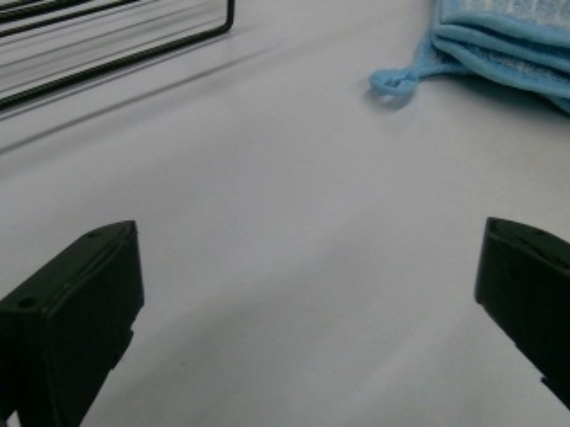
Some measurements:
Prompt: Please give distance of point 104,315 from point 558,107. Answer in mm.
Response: 244 mm

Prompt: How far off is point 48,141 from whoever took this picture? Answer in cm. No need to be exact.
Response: 16 cm

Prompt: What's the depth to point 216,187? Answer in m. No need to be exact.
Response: 0.16 m

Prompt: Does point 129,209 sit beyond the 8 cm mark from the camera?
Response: Yes

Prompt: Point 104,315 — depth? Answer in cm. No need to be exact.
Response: 7 cm

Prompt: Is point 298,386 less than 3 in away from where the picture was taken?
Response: No

